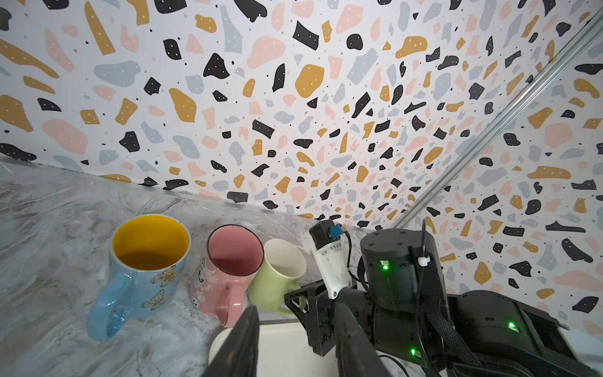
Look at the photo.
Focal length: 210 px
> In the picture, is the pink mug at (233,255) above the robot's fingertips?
Yes.
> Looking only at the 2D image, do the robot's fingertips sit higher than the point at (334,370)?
Yes.
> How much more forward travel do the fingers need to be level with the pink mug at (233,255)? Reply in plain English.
The approach depth from the fingertips to the pink mug at (233,255) is about 0.227 m.
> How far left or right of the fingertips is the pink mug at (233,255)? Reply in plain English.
Lining my fingers up with the pink mug at (233,255) takes a sideways move of 0.108 m to the left.
